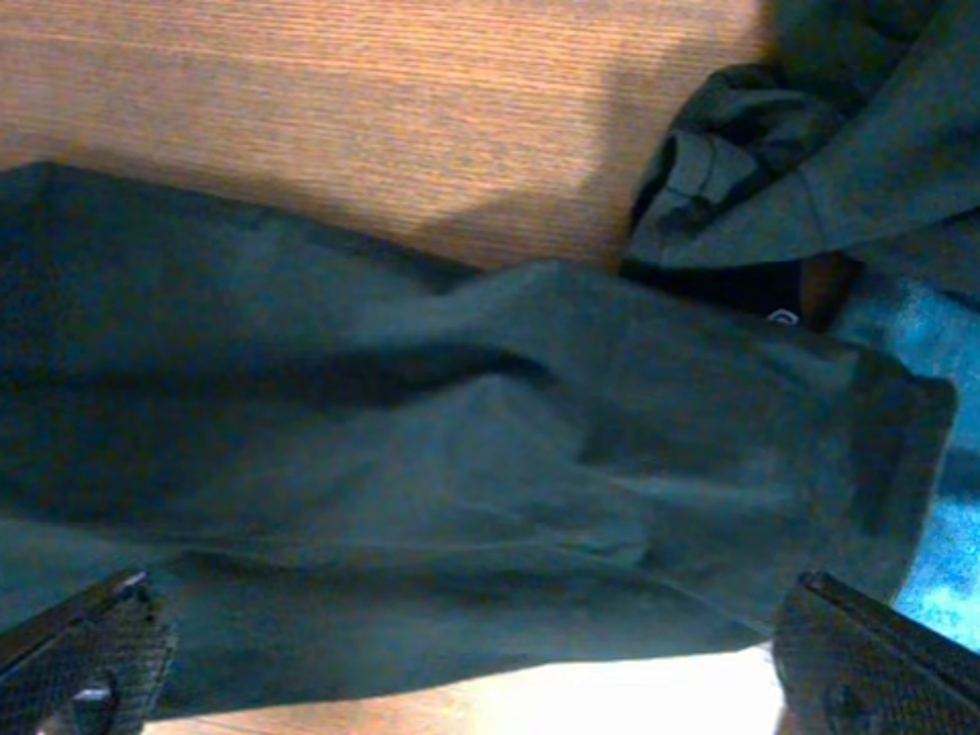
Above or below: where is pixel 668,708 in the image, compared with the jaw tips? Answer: Below
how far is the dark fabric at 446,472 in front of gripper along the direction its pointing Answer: 7.9in
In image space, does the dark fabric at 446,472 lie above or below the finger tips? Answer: Above
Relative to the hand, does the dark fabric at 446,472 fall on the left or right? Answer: Left
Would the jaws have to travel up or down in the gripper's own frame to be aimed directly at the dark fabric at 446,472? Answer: Down
